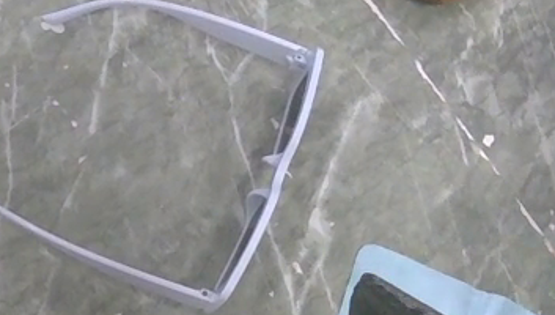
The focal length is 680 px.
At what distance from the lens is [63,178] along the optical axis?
0.342m

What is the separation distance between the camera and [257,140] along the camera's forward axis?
0.379m

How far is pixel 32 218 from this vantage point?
0.329m

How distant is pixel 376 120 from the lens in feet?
1.330

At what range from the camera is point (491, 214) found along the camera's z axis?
401mm

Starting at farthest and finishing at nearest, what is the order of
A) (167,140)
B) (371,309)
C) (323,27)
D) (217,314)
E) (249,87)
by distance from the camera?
1. (323,27)
2. (249,87)
3. (167,140)
4. (217,314)
5. (371,309)

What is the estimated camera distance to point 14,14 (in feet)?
1.215

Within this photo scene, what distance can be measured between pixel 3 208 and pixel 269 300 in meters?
0.141

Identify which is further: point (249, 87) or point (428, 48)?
point (428, 48)

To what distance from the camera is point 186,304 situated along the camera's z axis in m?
0.332

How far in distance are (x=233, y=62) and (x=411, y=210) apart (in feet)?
0.426

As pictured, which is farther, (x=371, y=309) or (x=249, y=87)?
(x=249, y=87)

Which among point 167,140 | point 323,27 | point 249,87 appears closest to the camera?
point 167,140

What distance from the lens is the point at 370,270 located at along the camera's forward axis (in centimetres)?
36.5

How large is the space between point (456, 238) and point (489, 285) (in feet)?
0.100

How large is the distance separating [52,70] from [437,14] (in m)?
0.240

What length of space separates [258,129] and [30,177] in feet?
0.416

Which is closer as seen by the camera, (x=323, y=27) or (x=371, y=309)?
(x=371, y=309)

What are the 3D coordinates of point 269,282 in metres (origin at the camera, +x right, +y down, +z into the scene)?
(-0.005, 0.065, 0.350)

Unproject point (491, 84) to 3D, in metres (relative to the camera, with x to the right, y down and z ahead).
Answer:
(0.127, -0.043, 0.437)

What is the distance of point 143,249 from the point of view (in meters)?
0.339

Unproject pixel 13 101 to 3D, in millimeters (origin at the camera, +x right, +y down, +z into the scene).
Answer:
(-141, -30, 350)

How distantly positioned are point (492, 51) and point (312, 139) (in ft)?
0.454
